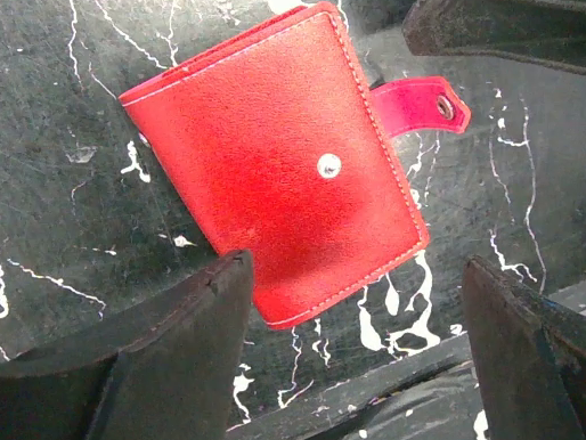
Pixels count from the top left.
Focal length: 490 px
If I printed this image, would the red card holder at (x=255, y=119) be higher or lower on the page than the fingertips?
Higher

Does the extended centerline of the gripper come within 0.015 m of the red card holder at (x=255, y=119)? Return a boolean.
False

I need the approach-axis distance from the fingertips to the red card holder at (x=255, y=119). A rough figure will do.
5 cm

